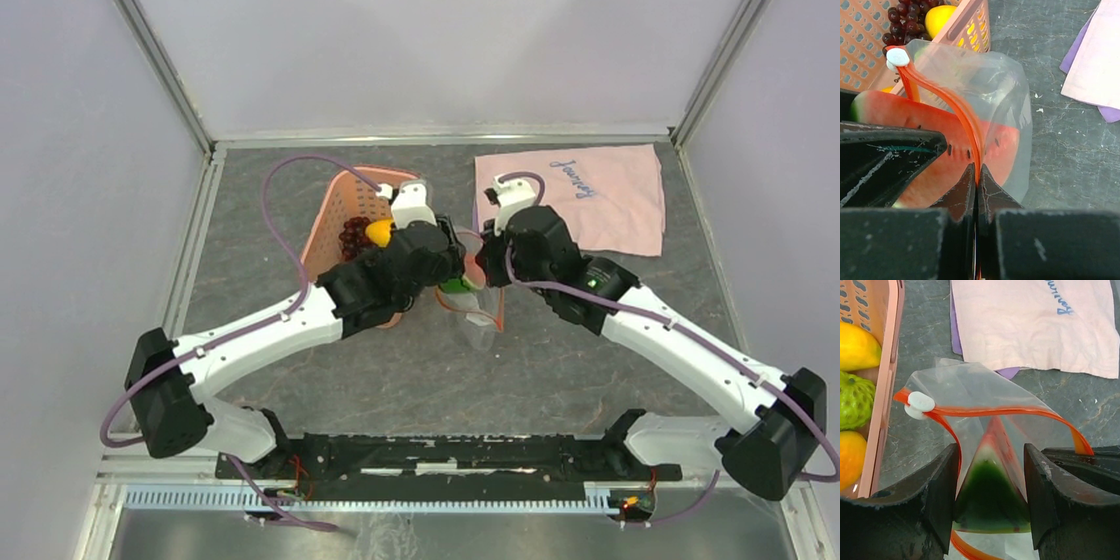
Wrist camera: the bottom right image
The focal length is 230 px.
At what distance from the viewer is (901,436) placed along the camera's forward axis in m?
0.34

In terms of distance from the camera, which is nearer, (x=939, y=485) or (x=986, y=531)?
(x=939, y=485)

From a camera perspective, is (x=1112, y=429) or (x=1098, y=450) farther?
(x=1112, y=429)

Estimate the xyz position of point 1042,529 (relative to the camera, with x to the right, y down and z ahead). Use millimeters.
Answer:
(27, 48, 97)

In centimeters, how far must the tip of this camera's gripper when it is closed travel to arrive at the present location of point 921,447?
22.2

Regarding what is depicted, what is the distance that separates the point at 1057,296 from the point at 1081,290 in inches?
3.25

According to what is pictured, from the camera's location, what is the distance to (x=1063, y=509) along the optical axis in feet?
0.22

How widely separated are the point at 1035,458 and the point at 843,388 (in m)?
0.23

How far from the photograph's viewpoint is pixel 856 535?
46mm

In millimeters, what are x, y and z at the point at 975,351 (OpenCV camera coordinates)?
(-9, -121, 405)

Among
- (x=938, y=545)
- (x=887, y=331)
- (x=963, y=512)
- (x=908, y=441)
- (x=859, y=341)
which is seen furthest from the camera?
(x=908, y=441)

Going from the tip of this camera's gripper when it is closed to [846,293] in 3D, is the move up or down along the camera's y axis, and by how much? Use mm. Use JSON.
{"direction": "up", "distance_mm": 153}

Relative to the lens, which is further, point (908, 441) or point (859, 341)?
point (908, 441)

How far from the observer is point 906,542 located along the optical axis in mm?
64

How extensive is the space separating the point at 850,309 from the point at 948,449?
23.9cm

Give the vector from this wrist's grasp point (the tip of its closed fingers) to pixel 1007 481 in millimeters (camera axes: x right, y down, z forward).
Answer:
(9, 17, -16)

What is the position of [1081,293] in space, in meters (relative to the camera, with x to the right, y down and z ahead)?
(0.234, -0.292, 0.507)

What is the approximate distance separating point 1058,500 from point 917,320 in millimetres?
391

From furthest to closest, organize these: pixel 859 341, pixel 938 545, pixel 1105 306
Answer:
pixel 1105 306, pixel 859 341, pixel 938 545

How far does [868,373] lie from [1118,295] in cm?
69.0

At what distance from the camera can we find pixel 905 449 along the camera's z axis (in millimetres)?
341

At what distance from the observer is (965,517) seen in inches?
5.22

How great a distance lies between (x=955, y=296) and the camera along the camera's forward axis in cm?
41.0

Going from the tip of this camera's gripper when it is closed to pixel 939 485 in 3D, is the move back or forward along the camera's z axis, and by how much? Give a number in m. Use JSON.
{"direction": "back", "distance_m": 0.052}

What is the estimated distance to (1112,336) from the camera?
523 mm

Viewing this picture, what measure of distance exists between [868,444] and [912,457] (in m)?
0.17

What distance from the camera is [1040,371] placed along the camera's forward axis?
0.46m
